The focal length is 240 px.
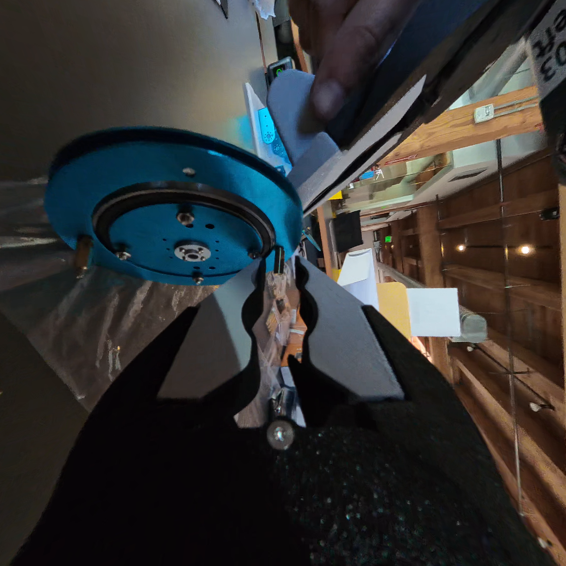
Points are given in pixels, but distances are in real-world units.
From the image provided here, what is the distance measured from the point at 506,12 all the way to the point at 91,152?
150 millimetres

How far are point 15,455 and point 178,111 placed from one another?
0.884 ft

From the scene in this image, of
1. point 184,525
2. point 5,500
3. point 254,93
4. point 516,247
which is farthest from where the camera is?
point 516,247

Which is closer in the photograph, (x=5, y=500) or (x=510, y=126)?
(x=5, y=500)

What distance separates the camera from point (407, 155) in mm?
2351

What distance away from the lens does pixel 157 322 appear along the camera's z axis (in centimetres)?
17.4

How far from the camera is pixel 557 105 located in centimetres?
11.2

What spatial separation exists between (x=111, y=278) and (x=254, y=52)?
0.571 m

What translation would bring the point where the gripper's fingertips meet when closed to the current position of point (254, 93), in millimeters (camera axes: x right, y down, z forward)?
(-51, -331, 281)

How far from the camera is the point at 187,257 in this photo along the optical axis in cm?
13.1

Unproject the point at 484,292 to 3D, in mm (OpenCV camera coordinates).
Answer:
(4186, 193, 4940)

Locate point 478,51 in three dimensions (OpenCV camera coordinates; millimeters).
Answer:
(80, -95, 97)

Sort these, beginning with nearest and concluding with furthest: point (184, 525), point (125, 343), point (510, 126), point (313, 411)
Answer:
point (184, 525) → point (125, 343) → point (313, 411) → point (510, 126)

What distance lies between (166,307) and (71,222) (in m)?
0.093

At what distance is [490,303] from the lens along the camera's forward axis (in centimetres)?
478.3

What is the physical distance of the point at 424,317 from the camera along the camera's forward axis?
126.0cm

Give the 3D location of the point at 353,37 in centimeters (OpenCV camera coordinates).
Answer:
(2.8, -9.9, 9.5)

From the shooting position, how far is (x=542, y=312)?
351.4cm

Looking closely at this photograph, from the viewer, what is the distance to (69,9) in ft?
0.465

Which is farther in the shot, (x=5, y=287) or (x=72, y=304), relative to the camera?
(x=72, y=304)

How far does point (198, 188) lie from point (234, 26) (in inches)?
19.45

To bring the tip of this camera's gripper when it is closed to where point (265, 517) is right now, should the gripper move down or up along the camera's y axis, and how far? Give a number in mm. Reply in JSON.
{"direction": "down", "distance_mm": 55}

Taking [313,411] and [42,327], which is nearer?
[42,327]

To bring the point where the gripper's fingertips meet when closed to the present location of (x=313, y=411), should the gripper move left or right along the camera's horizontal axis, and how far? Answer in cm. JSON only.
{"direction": "right", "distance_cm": 4.1}

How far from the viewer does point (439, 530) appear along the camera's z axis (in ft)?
0.129

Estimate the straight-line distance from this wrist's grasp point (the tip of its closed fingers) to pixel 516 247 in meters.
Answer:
5.383

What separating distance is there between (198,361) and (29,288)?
10.1 centimetres
